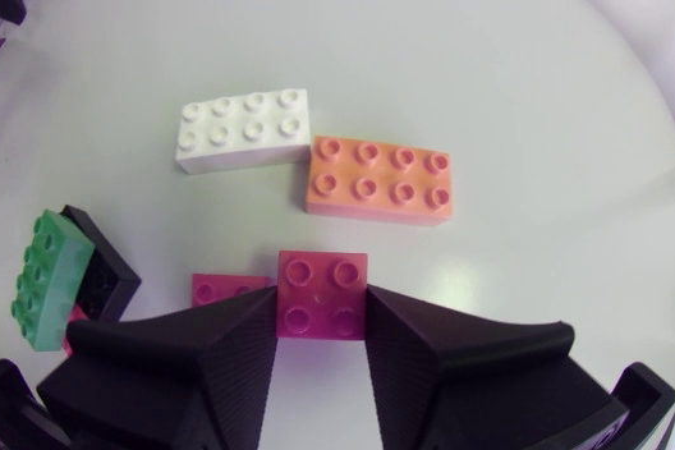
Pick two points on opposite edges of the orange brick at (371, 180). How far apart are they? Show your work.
Physical size ≈ 6.1 cm
Edge pixels: (308, 173), (450, 189)
Size in pixels = √((450 - 308)² + (189 - 173)²) = 143 px
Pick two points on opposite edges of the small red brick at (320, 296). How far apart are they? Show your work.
Physical size ≈ 3.1 cm
Edge pixels: (319, 338), (322, 252)
Size in pixels = √((322 - 319)² + (338 - 252)²) = 86 px
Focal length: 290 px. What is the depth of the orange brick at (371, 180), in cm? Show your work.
Distance = focal length × physical size / size in pixels = 290 × 6.1 / 143 = 12.4 cm
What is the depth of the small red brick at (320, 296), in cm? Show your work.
Distance = focal length × physical size / size in pixels = 290 × 3.1 / 86 = 10.5 cm
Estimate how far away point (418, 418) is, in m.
0.049
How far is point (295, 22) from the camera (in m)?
0.166
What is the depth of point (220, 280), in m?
0.110
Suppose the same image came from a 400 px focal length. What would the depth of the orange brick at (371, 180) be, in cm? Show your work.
Distance = focal length × physical size / size in pixels = 400 × 6.1 / 143 = 17.1 cm
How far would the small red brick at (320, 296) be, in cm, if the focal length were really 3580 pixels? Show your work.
Distance = focal length × physical size / size in pixels = 3580 × 3.1 / 86 = 129.0 cm
